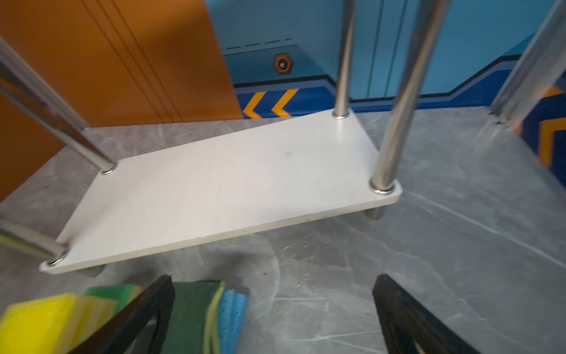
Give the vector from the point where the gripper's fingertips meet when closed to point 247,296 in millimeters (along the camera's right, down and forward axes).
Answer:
(-38, 106, 172)

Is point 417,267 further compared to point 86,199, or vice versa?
point 86,199

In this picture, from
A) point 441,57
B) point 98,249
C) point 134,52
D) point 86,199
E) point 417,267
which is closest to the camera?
point 417,267

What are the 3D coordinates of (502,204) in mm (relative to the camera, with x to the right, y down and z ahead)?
(316, 44, 278)

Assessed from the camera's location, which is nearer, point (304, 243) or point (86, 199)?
point (304, 243)

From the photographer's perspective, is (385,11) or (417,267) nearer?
(417,267)

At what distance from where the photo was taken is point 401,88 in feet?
0.542

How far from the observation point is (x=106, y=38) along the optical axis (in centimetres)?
47.0

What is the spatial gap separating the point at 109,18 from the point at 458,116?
763 millimetres

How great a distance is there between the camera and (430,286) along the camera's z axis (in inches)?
9.30

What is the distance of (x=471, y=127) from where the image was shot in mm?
373

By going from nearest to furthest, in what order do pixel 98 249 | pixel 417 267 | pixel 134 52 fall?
pixel 417 267 < pixel 98 249 < pixel 134 52

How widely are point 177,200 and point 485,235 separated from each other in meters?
0.428

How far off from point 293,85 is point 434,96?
31.2 cm

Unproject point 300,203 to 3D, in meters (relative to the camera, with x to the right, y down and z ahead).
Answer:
(0.031, 0.039, 0.261)

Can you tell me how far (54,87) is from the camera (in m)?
0.609

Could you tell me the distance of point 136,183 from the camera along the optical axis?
346 mm

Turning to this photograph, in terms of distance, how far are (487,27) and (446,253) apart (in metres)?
0.374

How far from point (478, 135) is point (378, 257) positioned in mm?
301

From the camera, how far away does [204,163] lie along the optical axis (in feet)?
1.138

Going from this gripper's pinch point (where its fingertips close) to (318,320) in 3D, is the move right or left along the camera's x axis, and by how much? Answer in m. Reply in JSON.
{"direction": "right", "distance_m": 0.051}

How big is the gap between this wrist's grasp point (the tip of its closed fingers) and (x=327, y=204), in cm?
17.2

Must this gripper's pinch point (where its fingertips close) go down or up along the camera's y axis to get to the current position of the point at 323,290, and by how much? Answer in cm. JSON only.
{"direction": "down", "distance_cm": 9.2}

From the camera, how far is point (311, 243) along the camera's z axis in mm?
292

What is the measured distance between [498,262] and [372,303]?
0.160 m

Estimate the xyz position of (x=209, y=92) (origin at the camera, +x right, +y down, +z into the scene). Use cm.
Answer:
(-17.9, -19.6, 52.9)

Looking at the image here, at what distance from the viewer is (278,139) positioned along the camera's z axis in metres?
0.351
